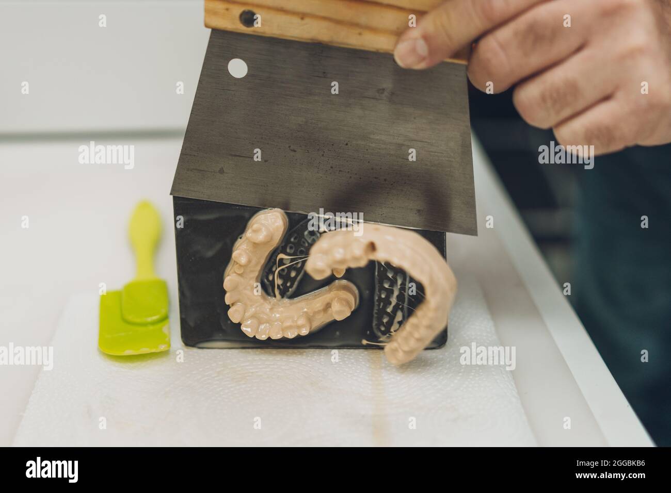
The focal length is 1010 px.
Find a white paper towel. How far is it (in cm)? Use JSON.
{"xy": [272, 393], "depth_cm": 47.6}
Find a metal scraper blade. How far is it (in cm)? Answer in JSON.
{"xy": [329, 134], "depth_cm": 46.3}
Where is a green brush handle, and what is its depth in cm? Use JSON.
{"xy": [145, 238], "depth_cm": 58.1}
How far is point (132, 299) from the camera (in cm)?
52.5
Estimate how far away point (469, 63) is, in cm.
48.0
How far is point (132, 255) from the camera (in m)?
0.581
